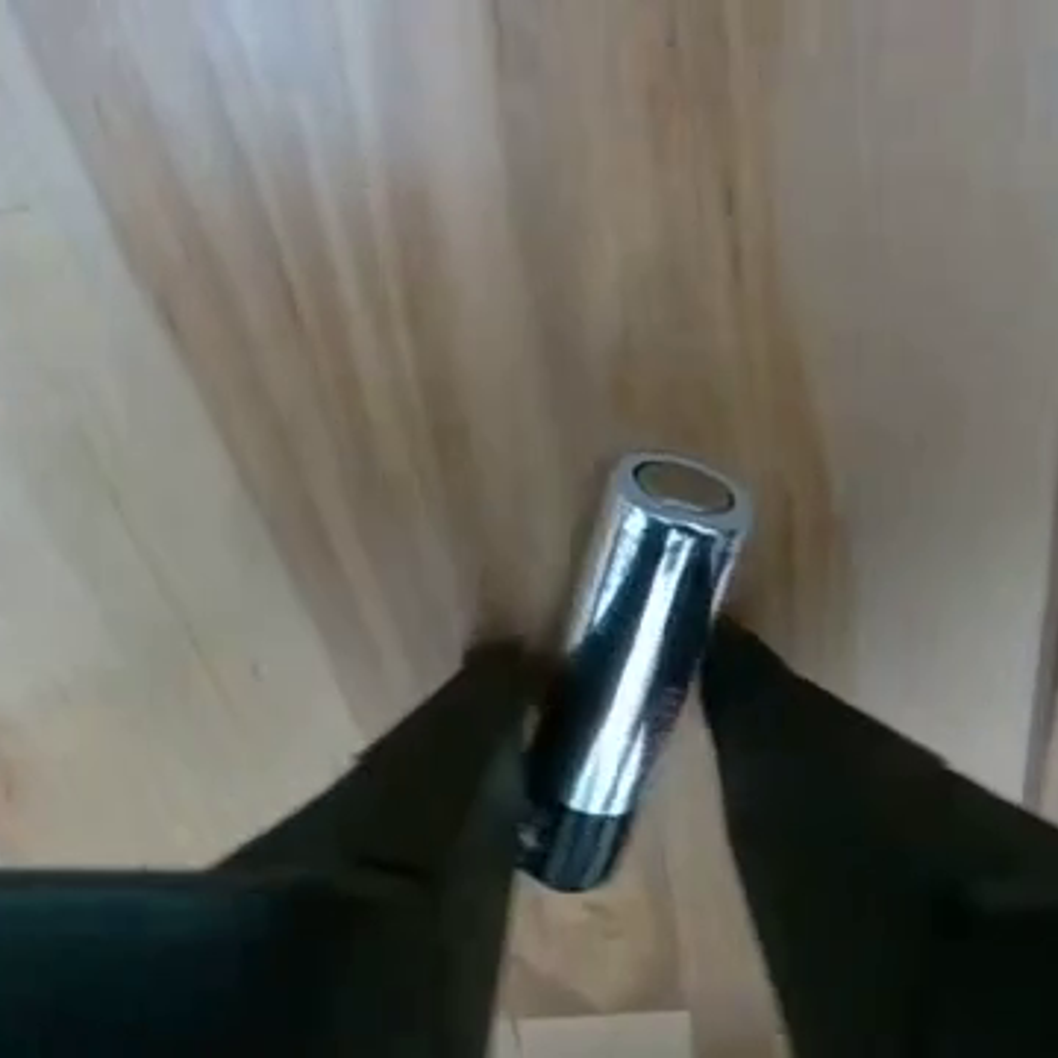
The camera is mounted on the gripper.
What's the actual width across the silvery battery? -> approx. 0.011m
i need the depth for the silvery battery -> approx. 0.081m
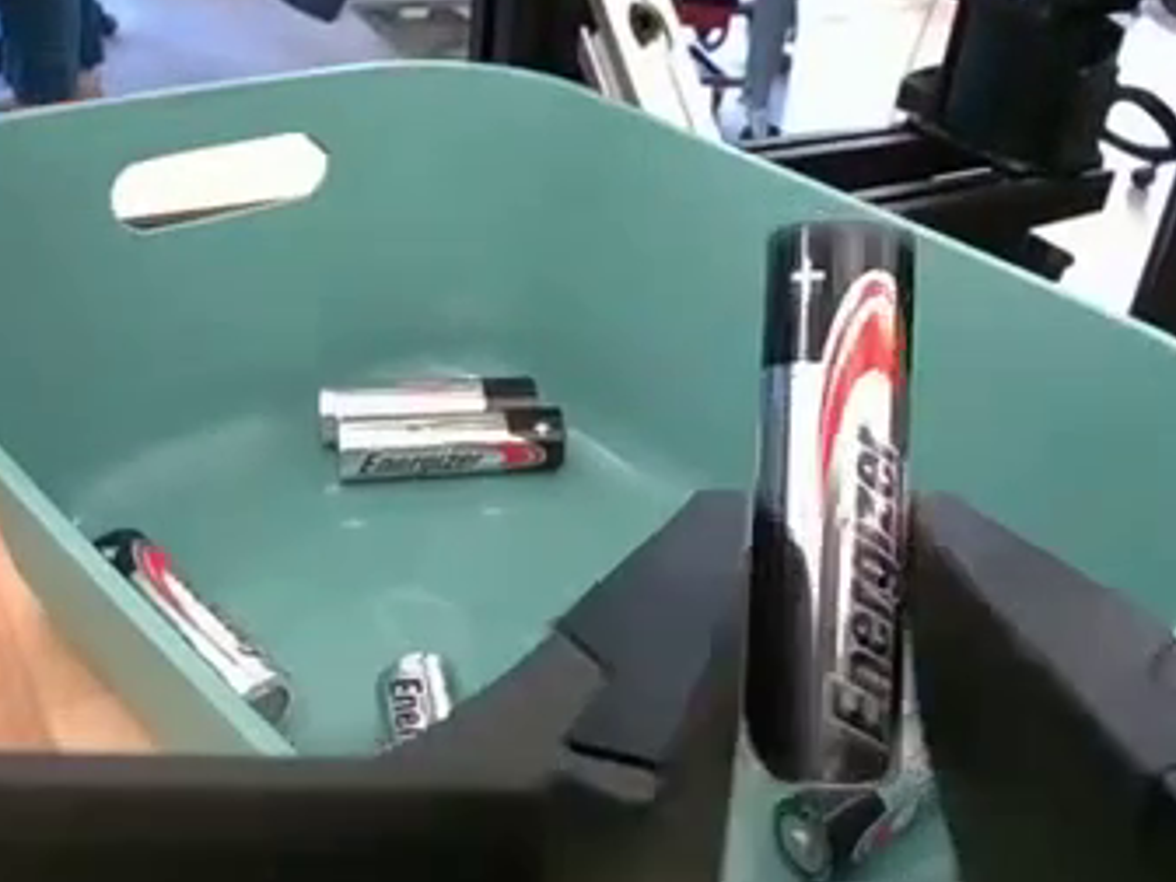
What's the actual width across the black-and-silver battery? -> approx. 0.013m
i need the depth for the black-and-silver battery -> approx. 0.096m
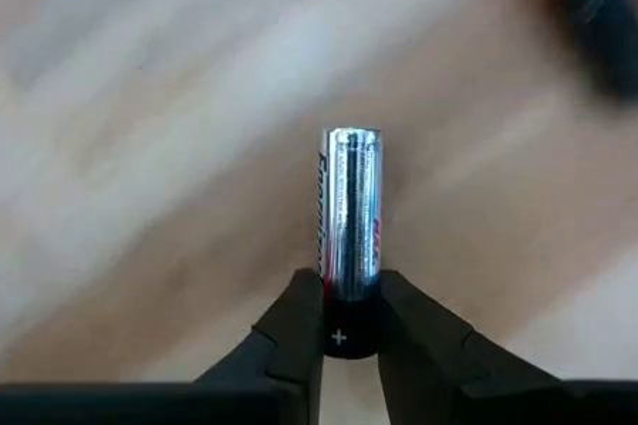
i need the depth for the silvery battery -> approx. 0.089m
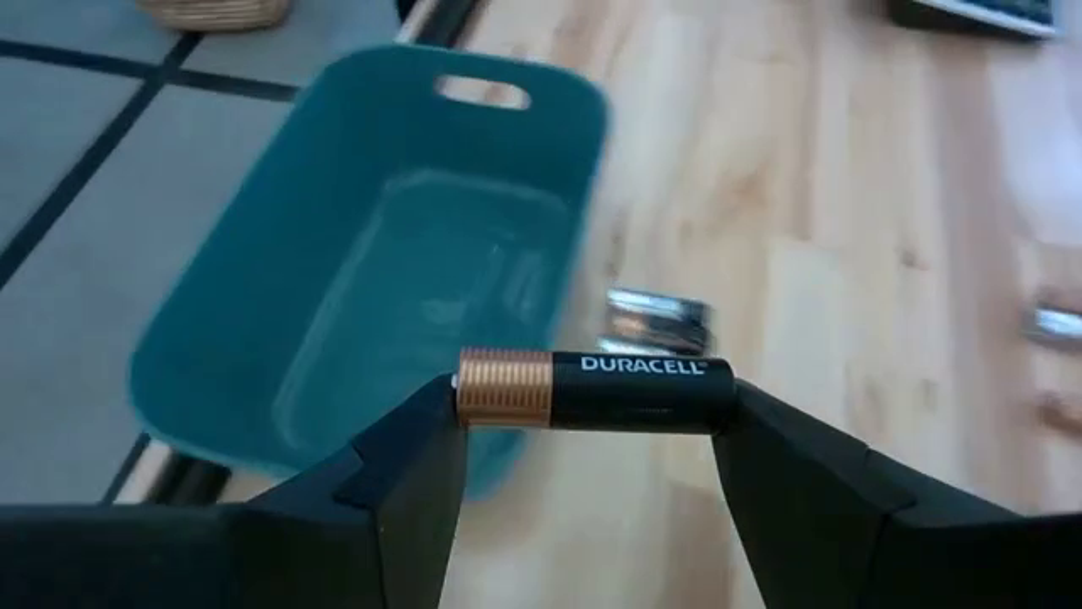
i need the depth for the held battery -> approx. 0.092m
